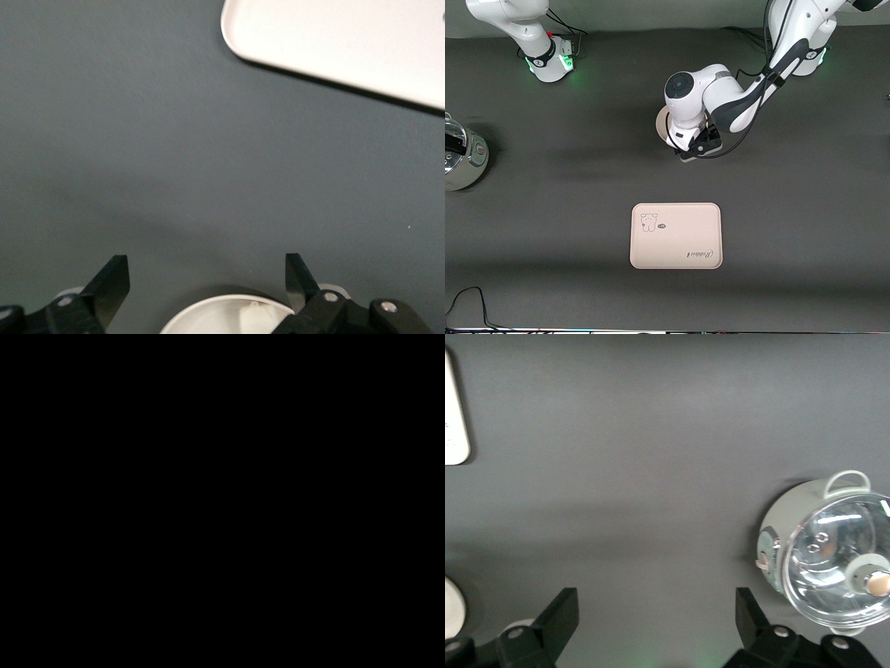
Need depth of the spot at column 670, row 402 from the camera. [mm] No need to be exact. 500 millimeters
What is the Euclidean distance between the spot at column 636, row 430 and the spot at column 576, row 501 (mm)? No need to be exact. 188 millimeters
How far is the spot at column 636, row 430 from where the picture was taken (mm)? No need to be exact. 513 millimeters
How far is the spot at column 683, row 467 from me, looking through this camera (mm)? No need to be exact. 531 millimeters
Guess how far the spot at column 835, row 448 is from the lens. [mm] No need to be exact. 520 millimeters
